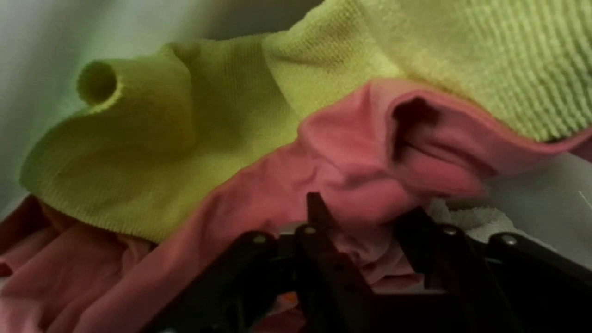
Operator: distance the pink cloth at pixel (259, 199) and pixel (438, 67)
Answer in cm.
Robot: 11.4
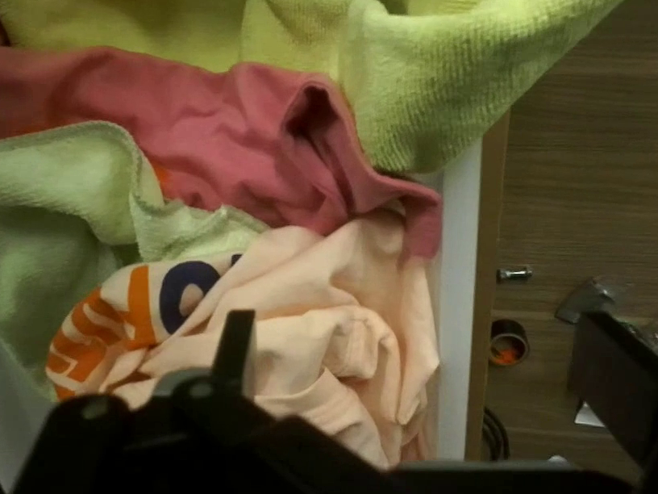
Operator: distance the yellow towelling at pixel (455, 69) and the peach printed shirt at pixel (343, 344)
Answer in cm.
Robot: 12.0
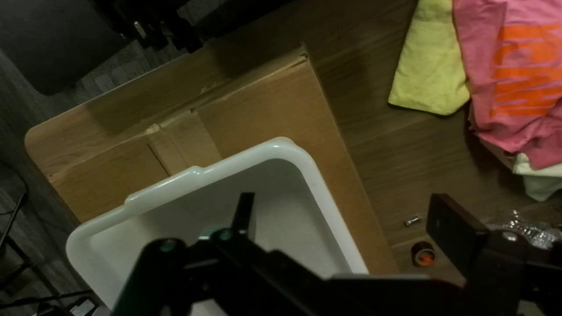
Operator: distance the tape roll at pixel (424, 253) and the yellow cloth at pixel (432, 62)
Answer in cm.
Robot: 41.2
